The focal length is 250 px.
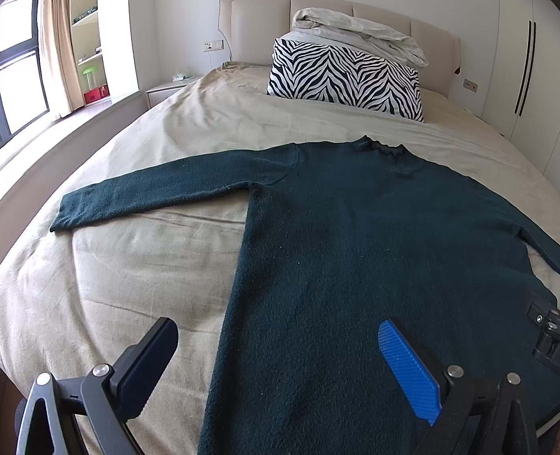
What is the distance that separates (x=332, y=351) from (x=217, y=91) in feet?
3.27

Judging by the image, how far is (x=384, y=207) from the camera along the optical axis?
0.34 meters

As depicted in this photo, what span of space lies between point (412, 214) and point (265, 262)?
0.23 metres

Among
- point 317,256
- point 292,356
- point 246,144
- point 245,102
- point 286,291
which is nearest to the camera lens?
point 292,356

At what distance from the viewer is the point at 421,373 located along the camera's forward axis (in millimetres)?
64

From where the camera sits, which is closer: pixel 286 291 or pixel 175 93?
pixel 286 291

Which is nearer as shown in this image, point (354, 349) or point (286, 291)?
point (354, 349)

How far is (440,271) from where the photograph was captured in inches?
9.79

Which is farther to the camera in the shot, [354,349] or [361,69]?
[361,69]

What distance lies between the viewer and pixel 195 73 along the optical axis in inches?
69.55

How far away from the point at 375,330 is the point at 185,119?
667mm

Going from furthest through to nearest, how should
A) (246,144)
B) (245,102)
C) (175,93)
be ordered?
(175,93)
(245,102)
(246,144)

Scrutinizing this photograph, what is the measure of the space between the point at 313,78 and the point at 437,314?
851 millimetres

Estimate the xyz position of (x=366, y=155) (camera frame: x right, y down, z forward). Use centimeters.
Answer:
(17.0, -14.4, 44.7)

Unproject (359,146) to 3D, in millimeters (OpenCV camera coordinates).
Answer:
(161, -166, 461)

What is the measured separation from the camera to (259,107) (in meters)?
0.67

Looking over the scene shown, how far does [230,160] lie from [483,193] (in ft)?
1.70

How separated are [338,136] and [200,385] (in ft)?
1.72

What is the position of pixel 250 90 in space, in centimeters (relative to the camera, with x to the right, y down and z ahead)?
(-11.5, -54.9, 86.3)

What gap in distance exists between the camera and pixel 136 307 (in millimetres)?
208

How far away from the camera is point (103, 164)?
0.43 m

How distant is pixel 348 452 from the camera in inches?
4.75

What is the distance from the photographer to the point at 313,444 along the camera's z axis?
0.13 meters
